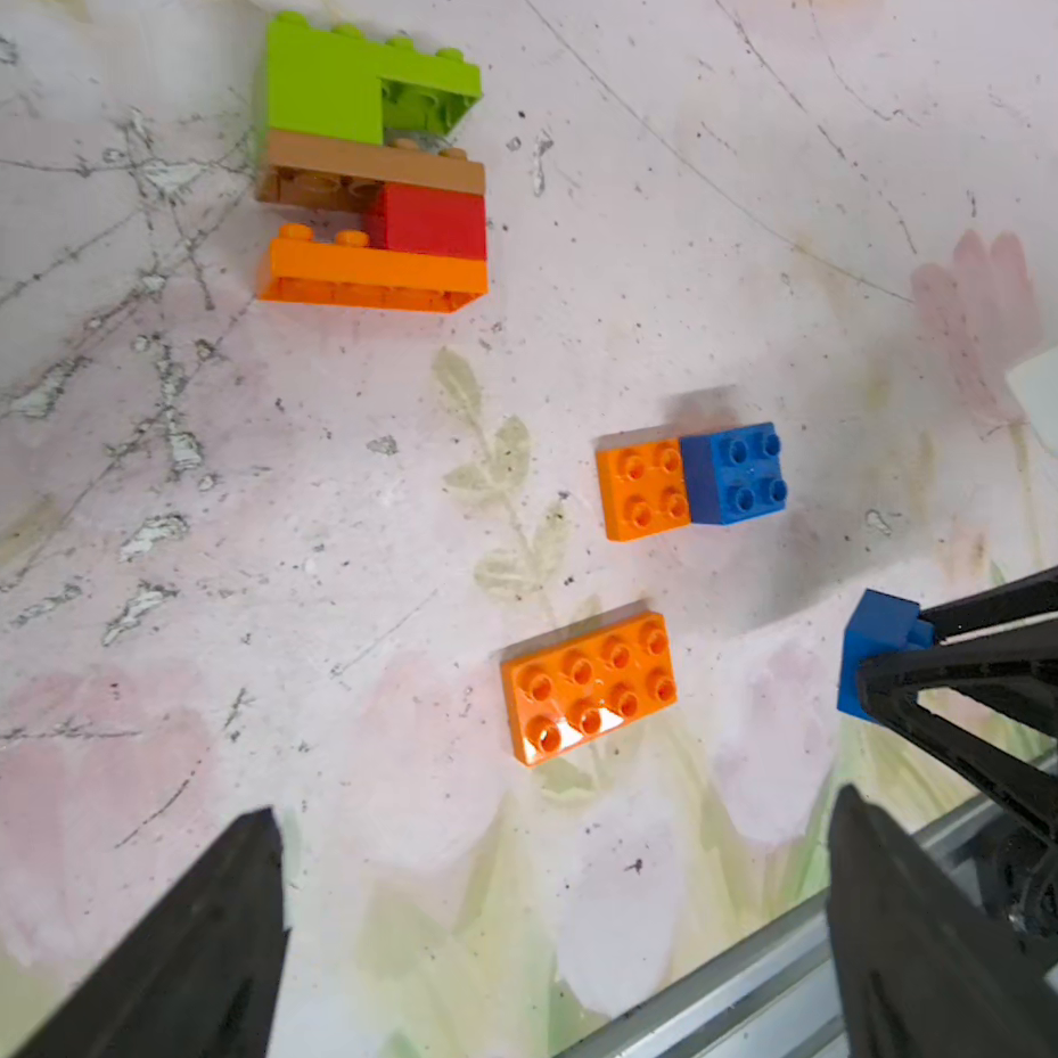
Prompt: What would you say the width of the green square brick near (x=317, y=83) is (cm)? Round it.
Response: Something like 3 cm.

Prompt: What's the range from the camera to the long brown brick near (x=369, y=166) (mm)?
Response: Maybe 220 mm.

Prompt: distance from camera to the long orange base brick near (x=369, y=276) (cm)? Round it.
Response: Roughly 22 cm from the viewpoint.

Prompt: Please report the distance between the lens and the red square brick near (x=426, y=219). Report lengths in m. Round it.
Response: About 0.23 m from the camera.

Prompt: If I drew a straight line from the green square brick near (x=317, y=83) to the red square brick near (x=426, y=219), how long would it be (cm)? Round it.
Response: Looks like 4 cm.

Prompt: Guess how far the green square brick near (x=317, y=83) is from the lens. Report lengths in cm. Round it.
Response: Estimated at 21 cm.

